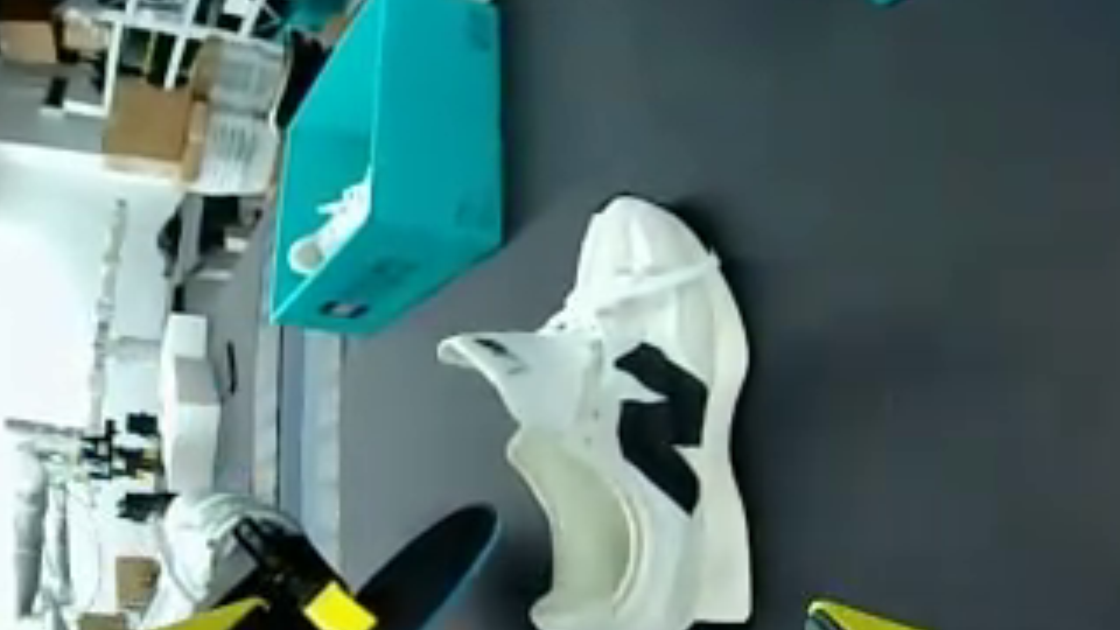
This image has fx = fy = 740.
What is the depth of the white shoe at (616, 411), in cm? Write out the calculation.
Physical size ≈ 21.3 cm
Edge pixels: (574, 289), (692, 626)
Size in the image = sqrt((692 - 574)^2 + (626 - 289)^2) = 357 px
Distance = focal length * physical size / size in the image = 740 * 21.3 / 357 = 44.2 cm
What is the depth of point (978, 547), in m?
0.296
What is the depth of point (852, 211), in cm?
38.1
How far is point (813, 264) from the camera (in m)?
0.401
